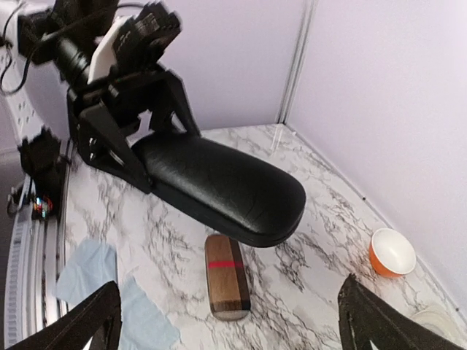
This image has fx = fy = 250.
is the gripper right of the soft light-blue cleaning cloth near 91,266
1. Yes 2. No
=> 1
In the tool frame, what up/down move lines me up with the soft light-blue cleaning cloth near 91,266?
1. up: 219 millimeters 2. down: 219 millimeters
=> 2
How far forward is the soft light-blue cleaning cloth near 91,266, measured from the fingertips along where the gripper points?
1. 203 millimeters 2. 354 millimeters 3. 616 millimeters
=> 1
